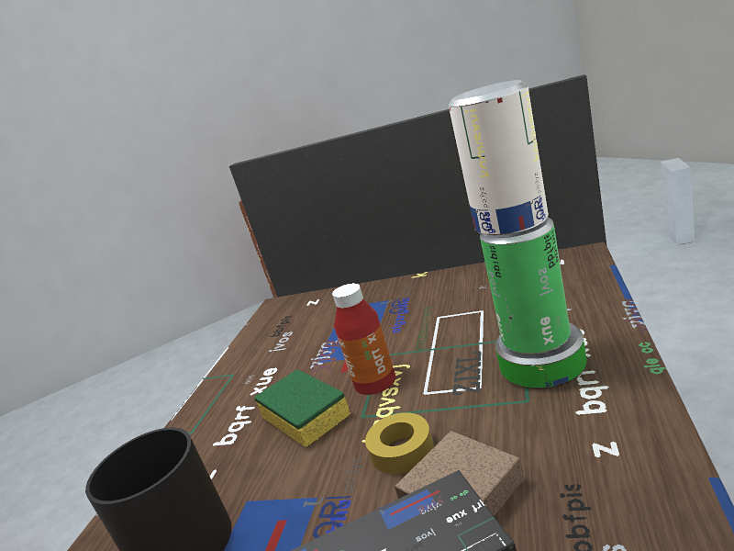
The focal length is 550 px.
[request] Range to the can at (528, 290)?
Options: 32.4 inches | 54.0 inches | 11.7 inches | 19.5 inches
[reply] 19.5 inches
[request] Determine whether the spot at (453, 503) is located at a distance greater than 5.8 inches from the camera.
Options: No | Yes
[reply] Yes
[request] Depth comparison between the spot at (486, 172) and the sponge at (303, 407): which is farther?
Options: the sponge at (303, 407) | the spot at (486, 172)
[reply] the sponge at (303, 407)
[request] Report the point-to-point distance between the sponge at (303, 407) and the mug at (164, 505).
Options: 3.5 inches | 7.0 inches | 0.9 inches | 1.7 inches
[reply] 7.0 inches
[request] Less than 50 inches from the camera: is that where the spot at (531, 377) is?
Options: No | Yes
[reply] Yes
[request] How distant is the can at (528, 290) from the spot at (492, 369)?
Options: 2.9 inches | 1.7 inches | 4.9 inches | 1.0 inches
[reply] 4.9 inches
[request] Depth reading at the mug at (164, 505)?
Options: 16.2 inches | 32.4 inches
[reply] 16.2 inches
